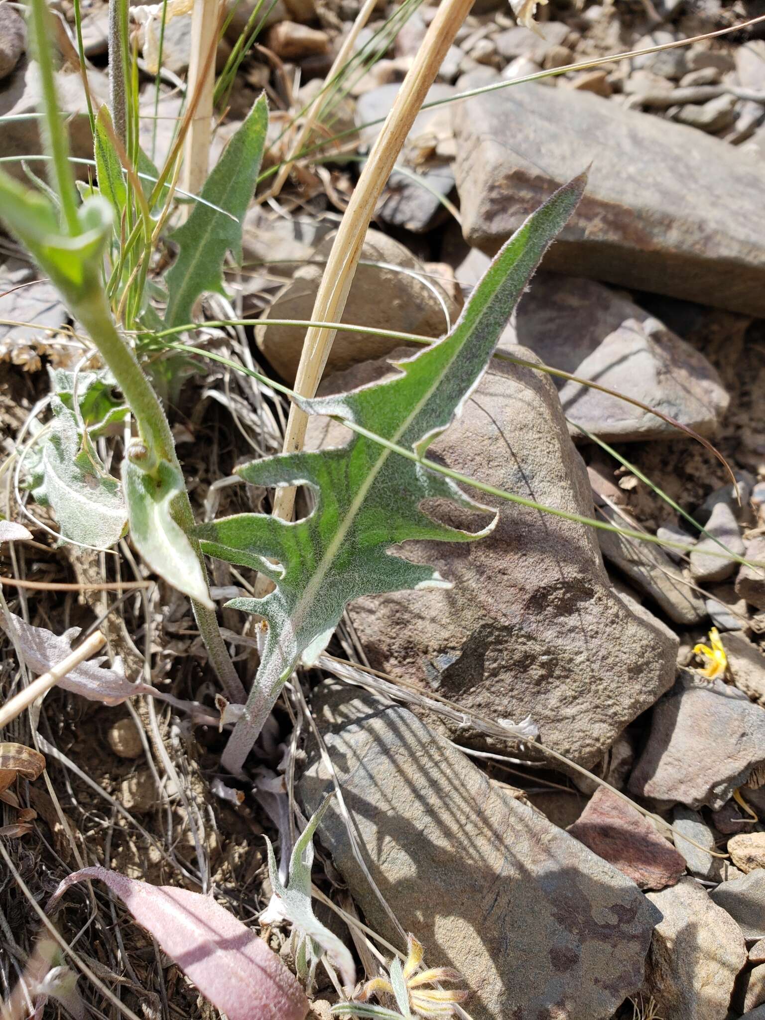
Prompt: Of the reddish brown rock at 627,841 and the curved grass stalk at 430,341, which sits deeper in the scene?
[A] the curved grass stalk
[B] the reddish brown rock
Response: [B] the reddish brown rock

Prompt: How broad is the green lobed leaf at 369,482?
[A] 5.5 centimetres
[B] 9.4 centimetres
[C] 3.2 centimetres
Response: [A] 5.5 centimetres

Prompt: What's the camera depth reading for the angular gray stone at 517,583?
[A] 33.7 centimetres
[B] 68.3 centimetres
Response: [A] 33.7 centimetres

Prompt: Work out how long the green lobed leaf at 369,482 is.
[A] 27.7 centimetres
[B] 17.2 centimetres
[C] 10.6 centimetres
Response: [B] 17.2 centimetres

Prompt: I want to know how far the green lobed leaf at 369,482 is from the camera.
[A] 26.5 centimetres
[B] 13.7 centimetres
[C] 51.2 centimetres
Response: [A] 26.5 centimetres

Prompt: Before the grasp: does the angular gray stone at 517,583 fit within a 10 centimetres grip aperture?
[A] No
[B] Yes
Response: [B] Yes

